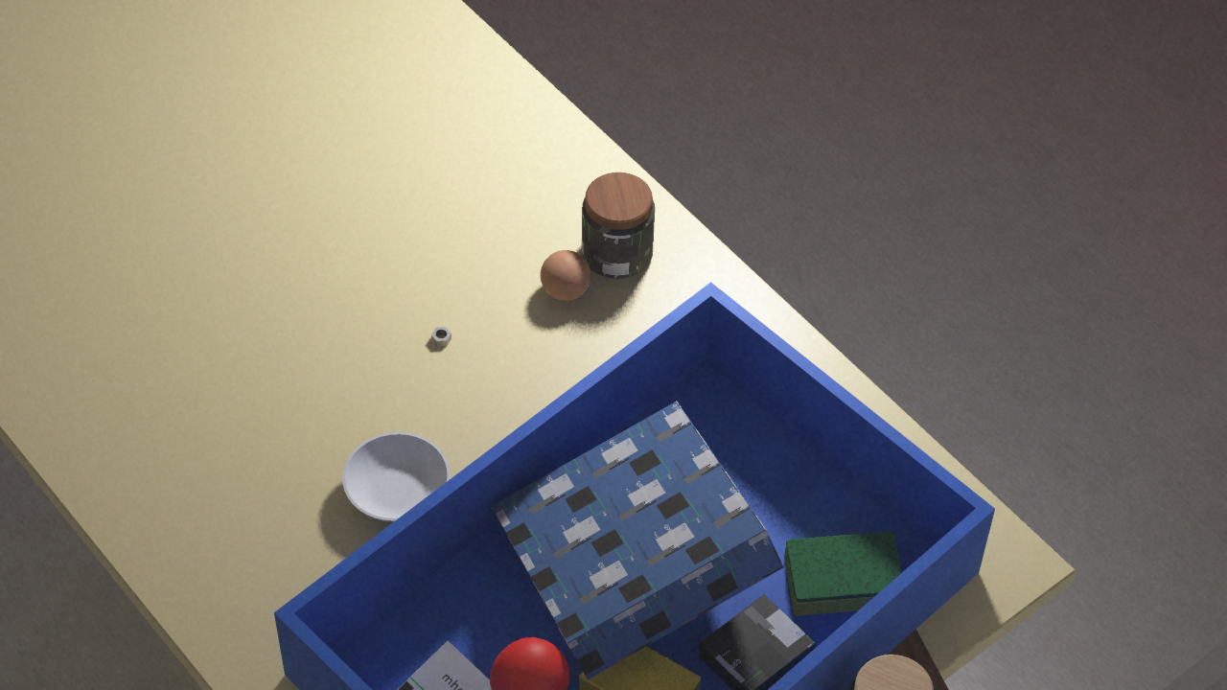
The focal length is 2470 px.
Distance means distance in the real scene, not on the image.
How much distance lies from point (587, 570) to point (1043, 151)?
185.2 centimetres

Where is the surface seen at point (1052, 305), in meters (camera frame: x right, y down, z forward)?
(0.682, -0.062, 3.842)

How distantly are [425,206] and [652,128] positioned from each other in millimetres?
1245

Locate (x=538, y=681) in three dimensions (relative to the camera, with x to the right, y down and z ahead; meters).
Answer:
(-0.071, 0.319, 2.339)

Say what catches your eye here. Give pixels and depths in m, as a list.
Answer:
- box [755,647]: 2.470 m
- ball [565,275]: 2.732 m

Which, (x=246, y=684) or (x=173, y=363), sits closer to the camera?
(x=246, y=684)

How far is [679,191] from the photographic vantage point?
397.1cm

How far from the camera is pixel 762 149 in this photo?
13.217 ft

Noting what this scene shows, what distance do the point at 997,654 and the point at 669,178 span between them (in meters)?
0.985

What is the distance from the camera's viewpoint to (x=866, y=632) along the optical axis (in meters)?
2.408

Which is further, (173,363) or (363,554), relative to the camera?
(173,363)

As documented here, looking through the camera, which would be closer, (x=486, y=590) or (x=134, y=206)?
(x=486, y=590)

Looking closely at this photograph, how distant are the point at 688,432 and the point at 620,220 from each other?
1.023 feet

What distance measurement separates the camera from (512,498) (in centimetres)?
253.3

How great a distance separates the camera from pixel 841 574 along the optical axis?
2.518 m

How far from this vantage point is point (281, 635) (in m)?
2.407

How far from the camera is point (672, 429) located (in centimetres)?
252.3

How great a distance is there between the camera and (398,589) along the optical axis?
251.3 cm
